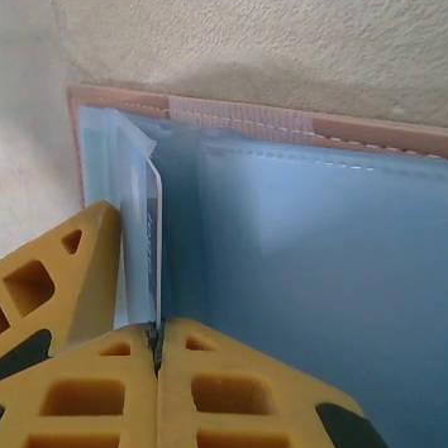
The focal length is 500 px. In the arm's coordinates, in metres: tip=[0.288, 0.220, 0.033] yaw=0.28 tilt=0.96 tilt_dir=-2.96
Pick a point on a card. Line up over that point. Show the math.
Card: at (152, 244)
Spot straight below the gripper: (251, 300)
Error right in the picture ~ -0.021 m
Error up in the picture ~ 0.008 m
Picture right, in the arm's axes = (cos(yaw), sin(yaw)) = (cos(0.28), sin(0.28)) = (0.961, 0.276)
Picture up, in the arm's axes = (-sin(yaw), cos(yaw)) = (-0.276, 0.961)
Move = error right * picture right + error up * picture up = -0.021 * (0.961, 0.276) + 0.008 * (-0.276, 0.961) = (-0.022, 0.002) m
Goal = tip + move = (0.288, 0.220) + (-0.022, 0.002) = (0.266, 0.222) m
Length of the move = sqrt((-0.022)**2 + 0.002**2) = 0.022 m
Already lined up (within 0.02 m)? 0.022 >= 0.02, so no
